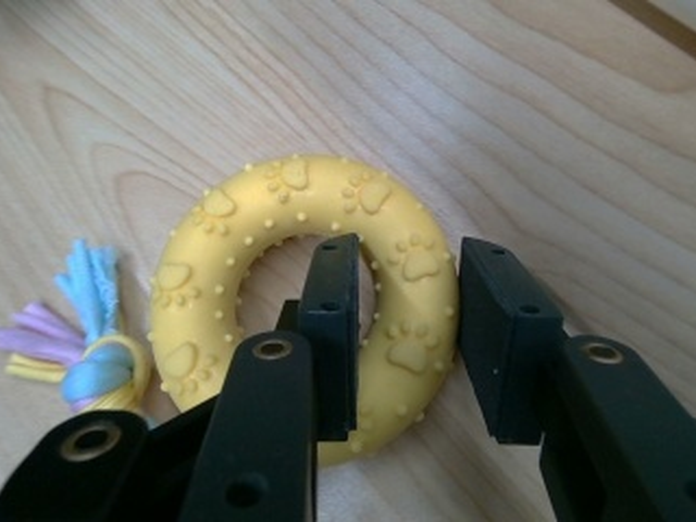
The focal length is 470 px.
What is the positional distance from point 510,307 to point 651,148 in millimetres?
75

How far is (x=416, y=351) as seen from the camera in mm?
89

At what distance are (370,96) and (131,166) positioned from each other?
73mm

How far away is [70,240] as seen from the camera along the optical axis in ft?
0.46

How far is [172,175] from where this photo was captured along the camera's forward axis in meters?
0.14

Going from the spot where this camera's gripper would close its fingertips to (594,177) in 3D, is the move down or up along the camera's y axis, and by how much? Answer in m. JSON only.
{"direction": "up", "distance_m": 0.028}

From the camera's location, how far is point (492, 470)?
102mm

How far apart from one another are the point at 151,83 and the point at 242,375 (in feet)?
0.39

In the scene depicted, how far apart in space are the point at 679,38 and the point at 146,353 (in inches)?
6.44

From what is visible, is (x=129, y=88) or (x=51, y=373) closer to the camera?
(x=51, y=373)

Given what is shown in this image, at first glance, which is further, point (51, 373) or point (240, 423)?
point (51, 373)

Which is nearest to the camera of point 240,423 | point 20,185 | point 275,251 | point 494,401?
point 240,423

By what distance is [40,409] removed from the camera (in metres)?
0.12

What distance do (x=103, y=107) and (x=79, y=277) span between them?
57mm

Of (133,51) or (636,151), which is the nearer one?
(636,151)

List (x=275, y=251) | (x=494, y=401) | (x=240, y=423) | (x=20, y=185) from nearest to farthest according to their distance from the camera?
(x=240, y=423) < (x=494, y=401) < (x=275, y=251) < (x=20, y=185)

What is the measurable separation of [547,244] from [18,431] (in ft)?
0.47

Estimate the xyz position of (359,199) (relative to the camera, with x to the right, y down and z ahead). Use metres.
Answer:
(0.003, -0.013, 0.098)

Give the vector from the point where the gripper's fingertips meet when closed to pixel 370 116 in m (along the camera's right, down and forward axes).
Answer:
(-0.008, -0.047, 0.021)

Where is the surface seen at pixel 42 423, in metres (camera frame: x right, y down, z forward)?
(-0.078, 0.042, 0.124)

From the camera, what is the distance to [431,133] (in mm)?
128

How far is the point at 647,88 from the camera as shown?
0.12 m

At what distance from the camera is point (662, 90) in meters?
0.12

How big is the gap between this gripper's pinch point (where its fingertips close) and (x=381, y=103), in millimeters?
55

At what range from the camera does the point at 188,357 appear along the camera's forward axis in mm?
94

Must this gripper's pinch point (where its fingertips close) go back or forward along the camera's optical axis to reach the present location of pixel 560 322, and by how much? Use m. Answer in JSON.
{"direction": "back", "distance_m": 0.040}

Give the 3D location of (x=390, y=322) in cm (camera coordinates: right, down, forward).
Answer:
(0.8, 1.2, 9.2)
